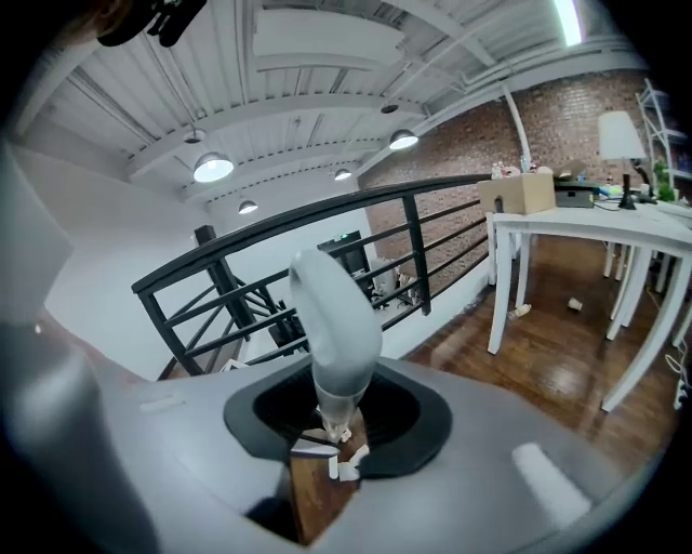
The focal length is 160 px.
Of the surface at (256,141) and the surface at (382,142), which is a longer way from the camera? The more distant is the surface at (382,142).
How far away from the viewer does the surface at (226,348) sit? It's roughly 1.18 meters from the lens.
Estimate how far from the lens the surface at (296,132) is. Looks like 2.78 meters.
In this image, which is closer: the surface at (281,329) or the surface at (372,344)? The surface at (372,344) is the nearer one.
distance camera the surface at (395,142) Roughly 2.27 meters from the viewpoint.
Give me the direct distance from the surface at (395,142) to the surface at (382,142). I'd say 2.66 meters.
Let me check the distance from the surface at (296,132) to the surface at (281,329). That's roughly 4.25 meters.
